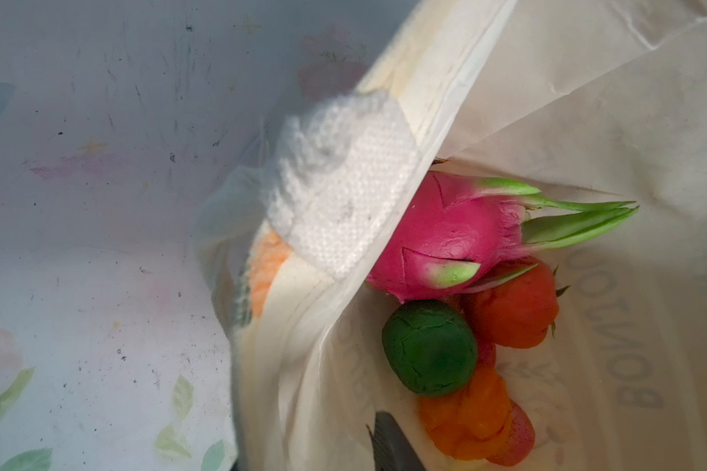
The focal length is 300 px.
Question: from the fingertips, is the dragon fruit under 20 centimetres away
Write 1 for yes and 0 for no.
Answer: 1

